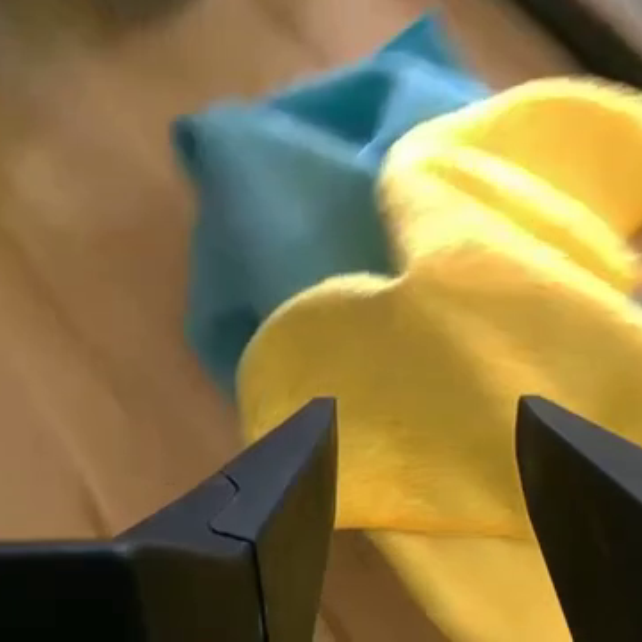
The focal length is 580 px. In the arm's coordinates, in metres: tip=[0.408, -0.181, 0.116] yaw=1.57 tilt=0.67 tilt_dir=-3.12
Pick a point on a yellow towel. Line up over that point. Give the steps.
Yellow towel: pixel (525, 179)
Going straight down, the gripper lands at: (418, 452)
Error right in the picture: about 0.037 m
Error up in the picture: about 0.089 m
Picture right, in the arm's axes = (cos(yaw), sin(yaw)) = (cos(1.57), sin(1.57)) = (0.001, 1.000)
Picture up, in the arm's axes = (-sin(yaw), cos(yaw)) = (-1.000, 0.001)
Move = error right * picture right + error up * picture up = 0.037 * (0.001, 1.000) + 0.089 * (-1.000, 0.001) = (-0.089, 0.037) m
Goal = tip + move = (0.408, -0.181) + (-0.089, 0.037) = (0.319, -0.144) m
Distance to move = sqrt((-0.089)^2 + 0.037^2) = 0.096 m
Lined up to begin with (within 0.02 m)? 0.096 >= 0.02, so no
